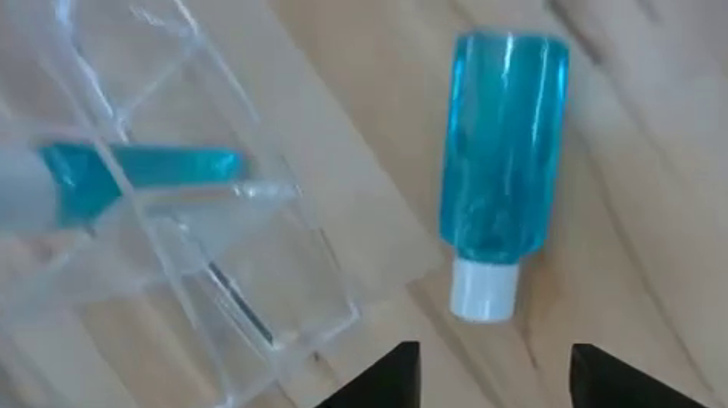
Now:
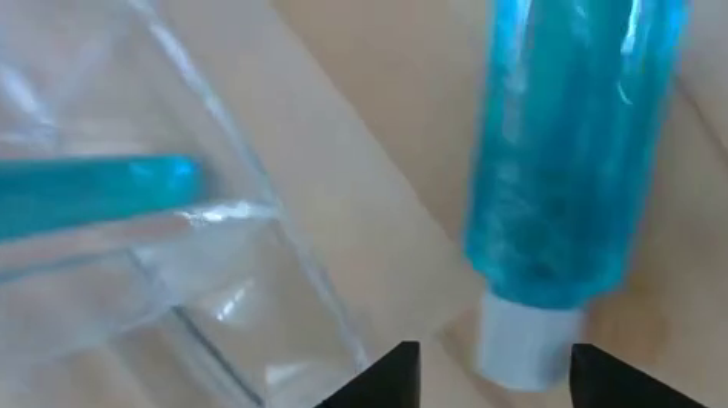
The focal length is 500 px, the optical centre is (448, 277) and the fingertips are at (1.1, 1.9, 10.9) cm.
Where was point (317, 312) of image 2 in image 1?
[321, 269]
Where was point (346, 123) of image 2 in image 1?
[352, 135]
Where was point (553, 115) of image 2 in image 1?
[495, 132]
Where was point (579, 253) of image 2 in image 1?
[517, 228]
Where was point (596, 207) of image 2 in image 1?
[523, 197]
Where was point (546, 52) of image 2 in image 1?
[487, 85]
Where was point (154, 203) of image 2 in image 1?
[211, 178]
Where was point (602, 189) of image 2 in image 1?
[527, 184]
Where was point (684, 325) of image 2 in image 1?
[573, 286]
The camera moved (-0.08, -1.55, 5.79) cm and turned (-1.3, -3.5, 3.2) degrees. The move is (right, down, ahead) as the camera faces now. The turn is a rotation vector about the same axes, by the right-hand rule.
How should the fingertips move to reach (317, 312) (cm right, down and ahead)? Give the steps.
In image 1: (321, 269)
Lens distortion: small
With the camera's turn undone = (321, 269) rotated by (1.3, 3.5, -3.2) degrees = (352, 264)
Shift in y = 264 - 312 = -48 px
Pixels from centre = 264 - 277 = -13 px
Depth = (focal length * move down - pixels from centre * move ahead) / shift = (500 * (-1.55) - (-13) * 5.79) / (-48) = (-775 - (-75.27)) / (-48) = -699.73 / (-48) = 14.6 cm
Right of the camera = (x - centre x) * depth / focal length = (317 - 448) * 14.6 / 500 = -3.8 cm
Down from the camera = (y - centre y) * depth / focal length = (312 - 277) * 14.6 / 500 = 1.0 cm
Offset = (right, down, depth) - fingertips = (-3.8, 1.0, 14.6) - (1.1, 1.9, 10.9) = (-4.9, -0.9, 3.7) cm
If I closed now, would that point be between the fingertips? no
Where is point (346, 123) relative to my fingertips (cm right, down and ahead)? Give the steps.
In image 1: (352, 135)
Lens distortion: small
With the camera's turn undone = (352, 135) rotated by (1.3, 3.5, -3.2) degrees = (375, 129)
Shift in x = 375 - 346 = 29 px
Pixels from centre = 375 - 448 = -73 px
Depth = (focal length * move right - pixels from centre * move ahead) / shift = (500 * (-0.08) - (-73) * 5.79) / 29 = (-40 - (-422.67)) / 29 = 382.67 / 29 = 13.2 cm
Right of the camera = (x - centre x) * depth / focal length = (346 - 448) * 13.2 / 500 = -2.7 cm
Down from the camera = (y - centre y) * depth / focal length = (123 - 277) * 13.2 / 500 = -4.1 cm
Offset = (right, down, depth) - fingertips = (-2.7, -4.1, 13.2) - (1.1, 1.9, 10.9) = (-3.8, -6.0, 2.3) cm
If I closed now, would that point be between the fingertips? no
